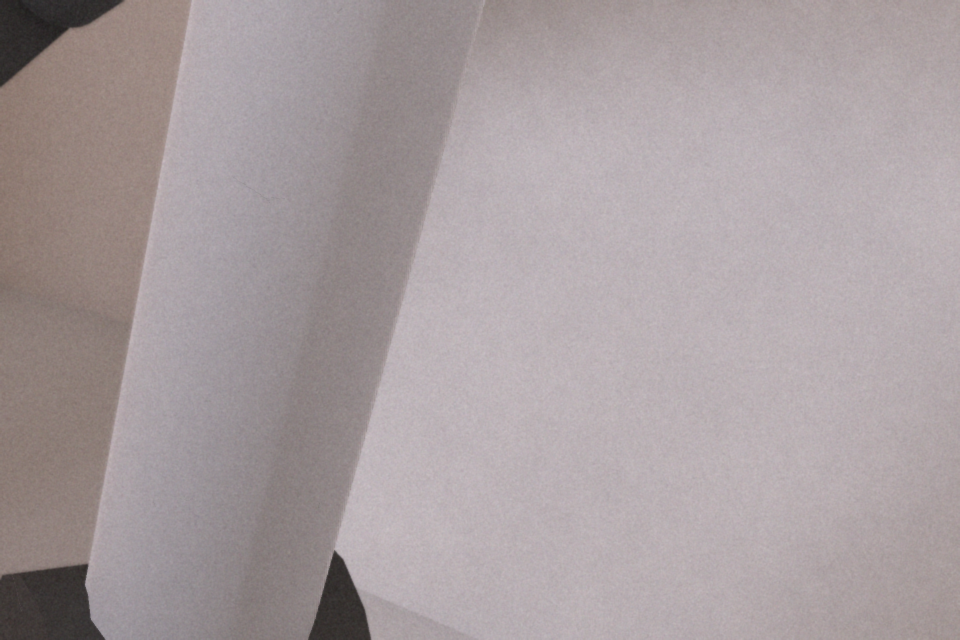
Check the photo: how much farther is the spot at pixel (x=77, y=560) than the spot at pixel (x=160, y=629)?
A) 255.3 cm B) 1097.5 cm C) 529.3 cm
A
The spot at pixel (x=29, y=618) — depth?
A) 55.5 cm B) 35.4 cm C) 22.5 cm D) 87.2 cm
A
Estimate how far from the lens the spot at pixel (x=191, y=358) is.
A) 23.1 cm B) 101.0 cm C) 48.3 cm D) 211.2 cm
C
